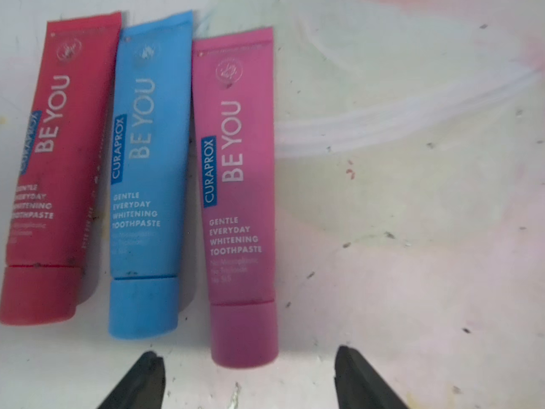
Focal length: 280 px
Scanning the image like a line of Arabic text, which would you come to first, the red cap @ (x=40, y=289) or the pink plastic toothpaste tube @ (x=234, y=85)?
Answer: the pink plastic toothpaste tube
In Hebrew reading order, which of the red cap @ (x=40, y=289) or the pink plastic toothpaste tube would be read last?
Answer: the red cap
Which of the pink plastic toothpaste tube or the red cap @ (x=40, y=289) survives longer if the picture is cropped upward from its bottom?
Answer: the pink plastic toothpaste tube
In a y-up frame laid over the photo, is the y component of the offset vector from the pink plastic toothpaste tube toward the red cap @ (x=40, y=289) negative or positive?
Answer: negative
